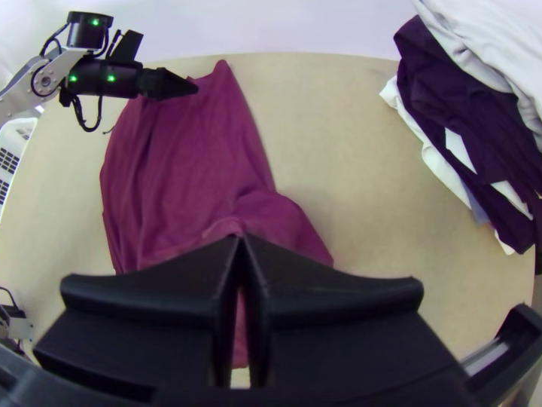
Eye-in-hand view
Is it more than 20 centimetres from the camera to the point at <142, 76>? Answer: Yes
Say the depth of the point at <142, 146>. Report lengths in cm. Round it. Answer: 39 centimetres
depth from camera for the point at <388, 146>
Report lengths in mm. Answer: 344 millimetres
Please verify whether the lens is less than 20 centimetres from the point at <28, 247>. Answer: No
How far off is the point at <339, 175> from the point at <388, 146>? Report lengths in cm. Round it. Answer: 9 centimetres
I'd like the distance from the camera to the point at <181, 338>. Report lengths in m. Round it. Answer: 0.04 metres
